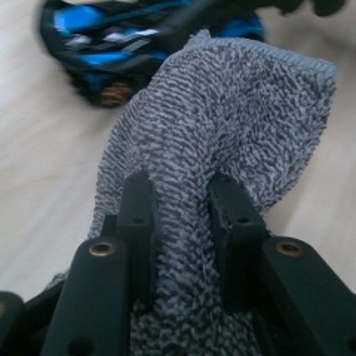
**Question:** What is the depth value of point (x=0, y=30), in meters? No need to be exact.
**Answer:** 0.21 meters.

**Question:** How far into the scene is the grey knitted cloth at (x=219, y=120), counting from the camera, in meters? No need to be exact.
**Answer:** 0.09 meters.

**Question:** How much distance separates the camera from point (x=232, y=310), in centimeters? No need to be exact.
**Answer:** 7 centimeters.

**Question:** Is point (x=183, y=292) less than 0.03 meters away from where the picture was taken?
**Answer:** No.

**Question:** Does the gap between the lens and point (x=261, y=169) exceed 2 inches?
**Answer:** Yes.

